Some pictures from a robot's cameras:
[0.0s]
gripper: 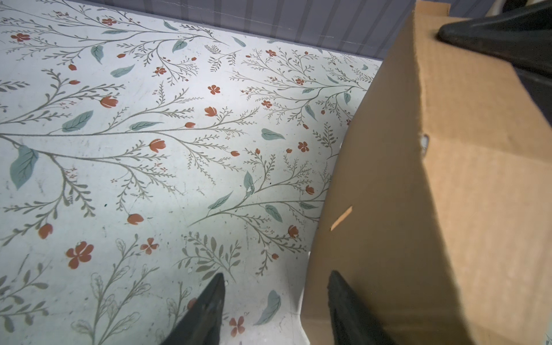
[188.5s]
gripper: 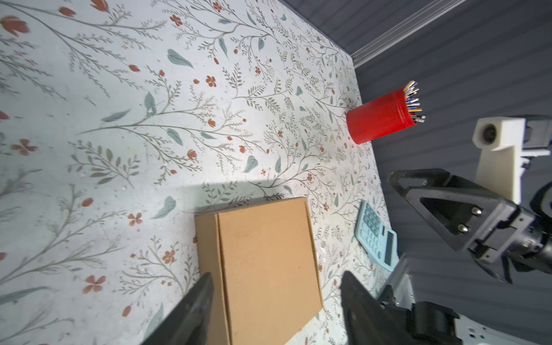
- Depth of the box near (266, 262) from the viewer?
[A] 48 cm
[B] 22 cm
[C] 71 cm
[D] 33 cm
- [B]
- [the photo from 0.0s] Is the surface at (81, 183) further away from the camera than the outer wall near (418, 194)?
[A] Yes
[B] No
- [A]
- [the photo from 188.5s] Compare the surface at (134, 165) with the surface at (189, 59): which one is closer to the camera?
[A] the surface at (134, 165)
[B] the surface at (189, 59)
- [A]
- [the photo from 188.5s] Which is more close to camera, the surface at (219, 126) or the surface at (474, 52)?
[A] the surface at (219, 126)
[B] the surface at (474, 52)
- [A]
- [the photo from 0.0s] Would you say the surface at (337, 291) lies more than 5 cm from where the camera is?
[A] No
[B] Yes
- [B]
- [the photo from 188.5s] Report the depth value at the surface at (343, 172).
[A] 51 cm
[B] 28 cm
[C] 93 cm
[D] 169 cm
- [A]
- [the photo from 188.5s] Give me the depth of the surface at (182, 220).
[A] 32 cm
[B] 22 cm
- [B]
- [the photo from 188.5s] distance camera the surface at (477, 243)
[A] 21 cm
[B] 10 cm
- [A]
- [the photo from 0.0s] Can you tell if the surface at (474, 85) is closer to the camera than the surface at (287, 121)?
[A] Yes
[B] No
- [A]
